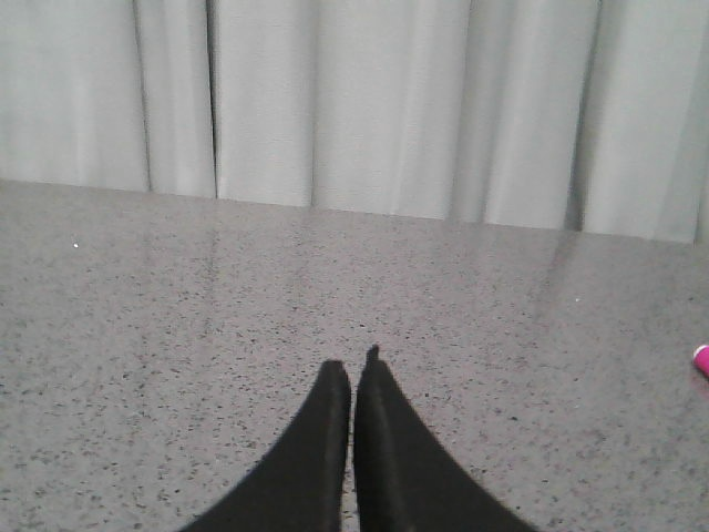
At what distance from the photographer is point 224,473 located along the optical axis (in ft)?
0.75

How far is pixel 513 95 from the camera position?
0.58m

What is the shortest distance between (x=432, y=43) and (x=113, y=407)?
43.5 cm

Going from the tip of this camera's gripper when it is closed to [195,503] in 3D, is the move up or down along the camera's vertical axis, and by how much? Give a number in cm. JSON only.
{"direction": "down", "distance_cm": 6.8}

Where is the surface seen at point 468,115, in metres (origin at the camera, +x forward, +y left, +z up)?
(0.606, -0.125, 0.142)

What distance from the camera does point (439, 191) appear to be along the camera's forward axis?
60.8 cm

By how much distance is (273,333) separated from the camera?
1.122 feet

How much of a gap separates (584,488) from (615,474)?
0.02 meters

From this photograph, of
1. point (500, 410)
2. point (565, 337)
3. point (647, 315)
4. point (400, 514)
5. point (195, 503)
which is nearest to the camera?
point (400, 514)

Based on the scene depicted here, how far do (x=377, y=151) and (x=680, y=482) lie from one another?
0.43m

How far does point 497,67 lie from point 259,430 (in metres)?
0.47

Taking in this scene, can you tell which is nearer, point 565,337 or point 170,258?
point 565,337

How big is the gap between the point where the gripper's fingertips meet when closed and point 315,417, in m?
0.03

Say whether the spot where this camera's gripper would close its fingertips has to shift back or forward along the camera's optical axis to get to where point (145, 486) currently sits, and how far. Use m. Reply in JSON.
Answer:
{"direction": "forward", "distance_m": 0.104}

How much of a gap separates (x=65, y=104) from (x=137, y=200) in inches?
4.94

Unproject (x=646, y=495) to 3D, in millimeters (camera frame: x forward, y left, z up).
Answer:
(243, -128, -111)

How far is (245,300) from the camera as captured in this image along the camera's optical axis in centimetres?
38.1

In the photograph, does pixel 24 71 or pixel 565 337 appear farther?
pixel 24 71

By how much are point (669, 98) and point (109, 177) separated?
60.6 cm

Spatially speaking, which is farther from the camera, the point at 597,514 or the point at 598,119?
the point at 598,119

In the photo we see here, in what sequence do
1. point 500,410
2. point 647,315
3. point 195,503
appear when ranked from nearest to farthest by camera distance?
point 195,503 < point 500,410 < point 647,315

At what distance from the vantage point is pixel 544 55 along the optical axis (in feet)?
1.83

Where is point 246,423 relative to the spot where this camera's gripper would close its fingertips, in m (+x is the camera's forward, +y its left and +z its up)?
(0.144, 0.051, -0.052)

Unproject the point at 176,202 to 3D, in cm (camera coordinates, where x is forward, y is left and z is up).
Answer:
(58.8, 19.2, 4.5)

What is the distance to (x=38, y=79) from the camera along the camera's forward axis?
57.5cm

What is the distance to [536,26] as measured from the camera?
54.3cm

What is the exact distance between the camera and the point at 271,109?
0.58 meters
